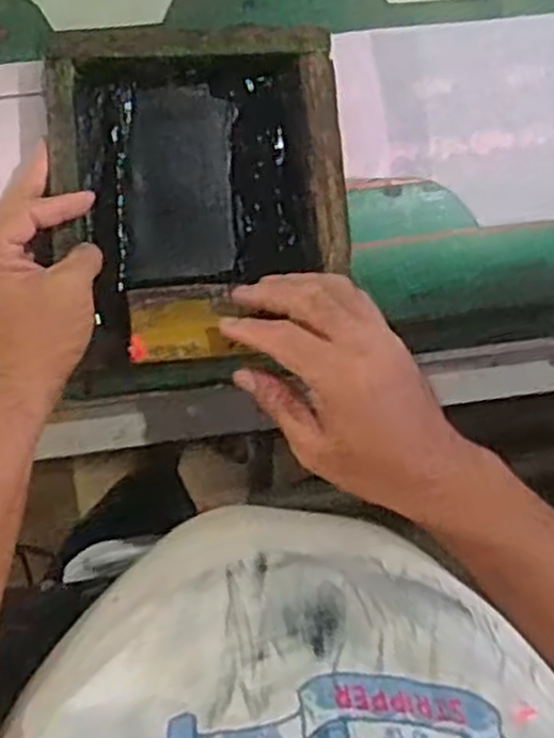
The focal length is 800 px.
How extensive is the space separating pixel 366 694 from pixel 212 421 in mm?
261

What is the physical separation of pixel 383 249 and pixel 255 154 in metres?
0.120

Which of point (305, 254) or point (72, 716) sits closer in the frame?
point (72, 716)

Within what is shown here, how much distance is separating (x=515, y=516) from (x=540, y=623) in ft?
0.177

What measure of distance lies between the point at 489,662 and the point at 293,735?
0.107 m

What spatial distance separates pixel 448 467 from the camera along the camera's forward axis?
18.91 inches

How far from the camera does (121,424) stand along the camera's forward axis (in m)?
0.602

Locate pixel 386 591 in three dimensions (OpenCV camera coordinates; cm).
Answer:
(5.0, 10.2, 41.6)

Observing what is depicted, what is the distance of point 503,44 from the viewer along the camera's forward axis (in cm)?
64.1

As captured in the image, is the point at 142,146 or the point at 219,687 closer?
the point at 219,687

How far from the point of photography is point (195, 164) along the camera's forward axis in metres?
0.599

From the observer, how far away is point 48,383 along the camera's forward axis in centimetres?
49.6

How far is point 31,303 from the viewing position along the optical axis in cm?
48.4

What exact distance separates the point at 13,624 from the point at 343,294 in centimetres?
29.5

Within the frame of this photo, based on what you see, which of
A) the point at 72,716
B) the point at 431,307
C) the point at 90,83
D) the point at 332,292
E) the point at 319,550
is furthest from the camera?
the point at 431,307

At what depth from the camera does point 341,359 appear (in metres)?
0.472

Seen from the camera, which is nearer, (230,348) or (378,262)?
(230,348)

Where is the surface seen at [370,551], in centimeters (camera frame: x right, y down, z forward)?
(4.8, 9.3, 46.0)

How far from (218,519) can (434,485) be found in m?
0.131

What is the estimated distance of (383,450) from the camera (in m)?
0.476

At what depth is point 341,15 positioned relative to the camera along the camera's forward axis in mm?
622

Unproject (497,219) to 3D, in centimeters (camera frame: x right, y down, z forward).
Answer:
(17.1, -11.9, 63.9)

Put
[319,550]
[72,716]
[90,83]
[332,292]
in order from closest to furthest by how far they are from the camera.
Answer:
1. [72,716]
2. [319,550]
3. [332,292]
4. [90,83]
